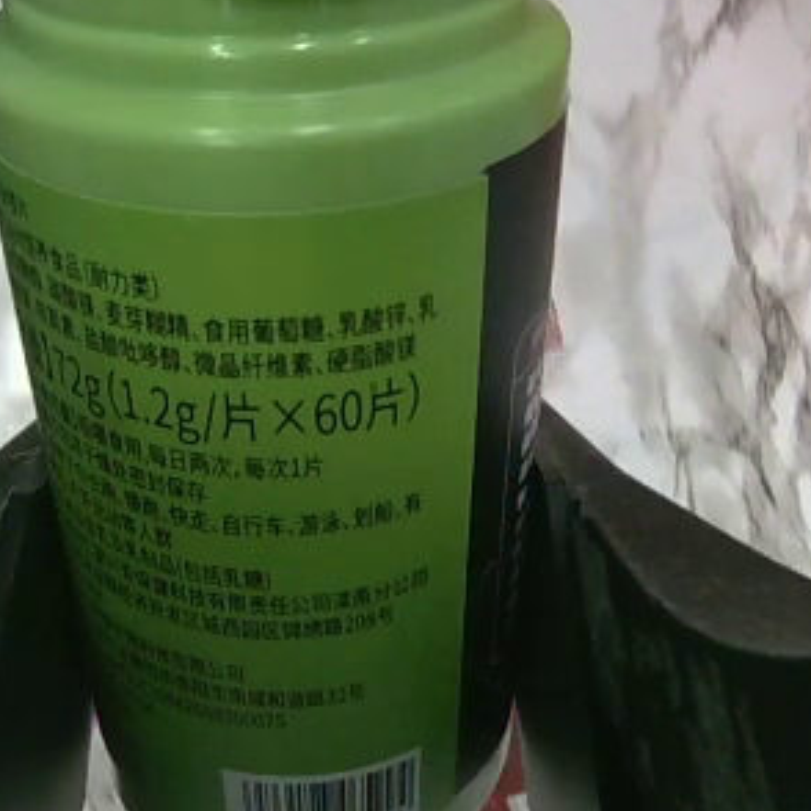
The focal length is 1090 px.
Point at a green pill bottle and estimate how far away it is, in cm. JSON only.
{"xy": [268, 84], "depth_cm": 7.1}
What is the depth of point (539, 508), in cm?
11.0
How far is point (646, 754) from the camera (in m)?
0.074
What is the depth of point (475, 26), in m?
0.076
